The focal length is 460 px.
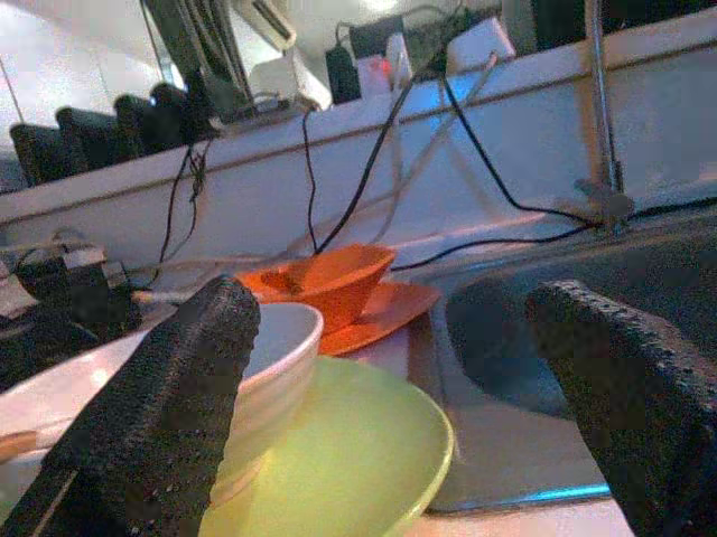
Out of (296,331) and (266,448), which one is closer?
(266,448)

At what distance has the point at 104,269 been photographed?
2.045 feet

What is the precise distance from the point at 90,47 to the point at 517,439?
1.204 meters

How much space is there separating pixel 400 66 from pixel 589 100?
0.237m

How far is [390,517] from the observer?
162 mm

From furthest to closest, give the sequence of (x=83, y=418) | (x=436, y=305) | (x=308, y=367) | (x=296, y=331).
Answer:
(x=436, y=305) → (x=296, y=331) → (x=308, y=367) → (x=83, y=418)

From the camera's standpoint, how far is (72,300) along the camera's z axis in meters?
0.583

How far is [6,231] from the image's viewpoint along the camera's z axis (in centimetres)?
70.3

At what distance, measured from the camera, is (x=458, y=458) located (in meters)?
0.205

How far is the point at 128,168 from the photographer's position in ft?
2.097

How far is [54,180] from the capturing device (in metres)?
0.724

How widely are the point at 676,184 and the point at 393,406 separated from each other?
1.780 ft

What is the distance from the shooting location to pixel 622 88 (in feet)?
1.779

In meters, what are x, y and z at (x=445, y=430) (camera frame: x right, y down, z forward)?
(0.038, 0.071, 0.201)

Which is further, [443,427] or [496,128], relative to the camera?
[496,128]

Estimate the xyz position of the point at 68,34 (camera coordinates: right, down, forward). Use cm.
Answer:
(-62.0, -50.4, 96.0)

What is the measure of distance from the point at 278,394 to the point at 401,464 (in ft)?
0.200

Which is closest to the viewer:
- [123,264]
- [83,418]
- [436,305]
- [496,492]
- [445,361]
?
[83,418]

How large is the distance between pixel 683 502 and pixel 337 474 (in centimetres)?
16.2

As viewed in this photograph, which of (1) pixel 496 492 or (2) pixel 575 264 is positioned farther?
(2) pixel 575 264

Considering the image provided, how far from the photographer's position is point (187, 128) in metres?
0.683

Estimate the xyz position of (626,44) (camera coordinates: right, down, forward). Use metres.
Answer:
(0.307, -0.260, 0.516)
